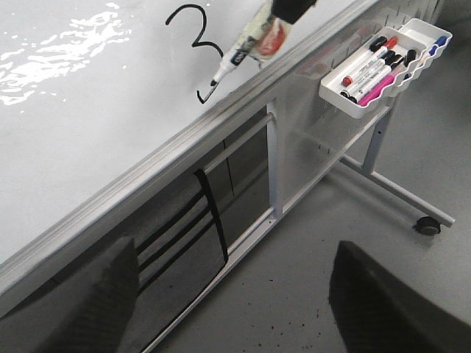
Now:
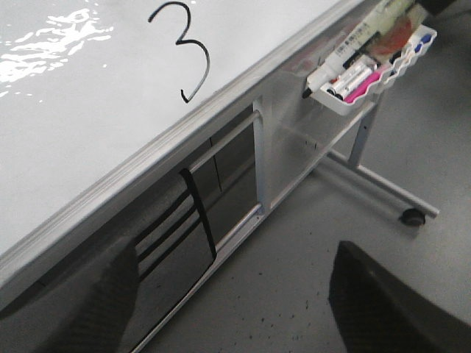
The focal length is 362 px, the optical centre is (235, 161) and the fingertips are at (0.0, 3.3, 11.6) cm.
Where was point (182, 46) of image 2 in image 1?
[198, 48]
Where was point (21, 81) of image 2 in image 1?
[46, 81]
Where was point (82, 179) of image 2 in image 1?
[101, 177]
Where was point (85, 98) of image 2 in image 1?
[106, 98]
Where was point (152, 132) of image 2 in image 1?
[170, 131]
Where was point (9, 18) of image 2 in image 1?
[34, 21]
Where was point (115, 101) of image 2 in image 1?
[133, 101]
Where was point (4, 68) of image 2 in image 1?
[30, 68]
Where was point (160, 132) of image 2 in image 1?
[177, 132]
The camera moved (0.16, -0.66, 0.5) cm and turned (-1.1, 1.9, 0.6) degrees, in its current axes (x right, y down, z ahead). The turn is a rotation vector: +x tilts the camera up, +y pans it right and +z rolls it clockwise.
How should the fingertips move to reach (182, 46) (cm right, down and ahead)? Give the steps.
Match in image 1: (198, 48)
Lens distortion: small
Corrected for the turn = (198, 48) rotated by (1.1, -1.9, -0.6) degrees = (184, 40)
Disparity in y = 40 - 46 = -6 px, too small to triangulate
Depth: about 33.4 cm
Right of the camera = (x - centre x) * depth / focal length = (182 - 235) * 33.4 / 362 = -4.9 cm
Down from the camera = (y - centre y) * depth / focal length = (46 - 161) * 33.4 / 362 = -10.6 cm
Offset = (right, down, depth) - fingertips = (-4.9, -10.6, 33.4) - (0.0, 3.3, 11.6) = (-4.9, -13.9, 21.8) cm
Between the fingers? no
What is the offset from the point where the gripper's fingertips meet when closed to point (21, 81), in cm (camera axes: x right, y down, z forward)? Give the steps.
Match in image 1: (46, 81)
Lens distortion: small
Corrected for the turn = (46, 81) rotated by (1.1, -1.9, -0.6) degrees = (29, 74)
Disparity in x = 29 - 21 = 8 px, too small to triangulate
Depth: about 26.6 cm
Right of the camera: about -15.5 cm
Down from the camera: about -5.8 cm
Offset = (right, down, depth) - fingertips = (-15.5, -5.8, 26.6) - (0.0, 3.3, 11.6) = (-15.5, -9.1, 15.0) cm
Between the fingers? no
